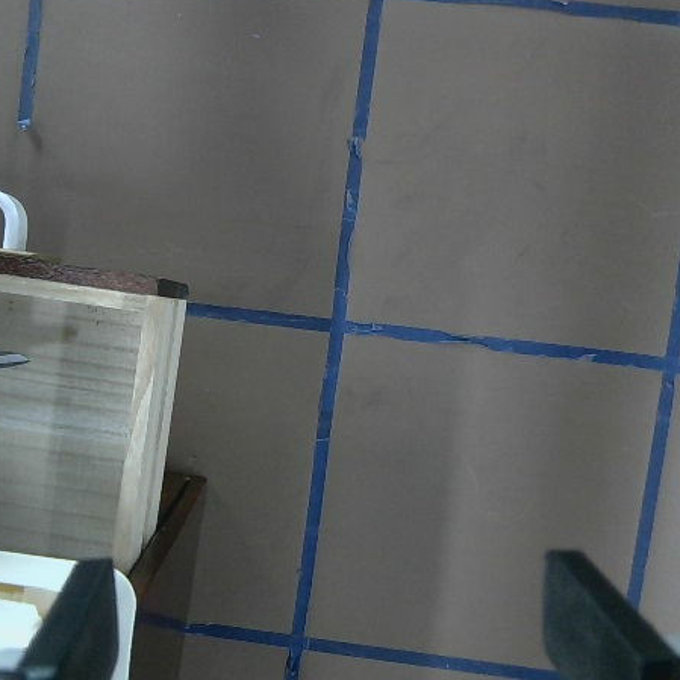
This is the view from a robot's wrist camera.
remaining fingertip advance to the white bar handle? ~21.1 cm
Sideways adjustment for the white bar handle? left by 14.5 cm
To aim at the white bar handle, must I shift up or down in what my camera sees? up
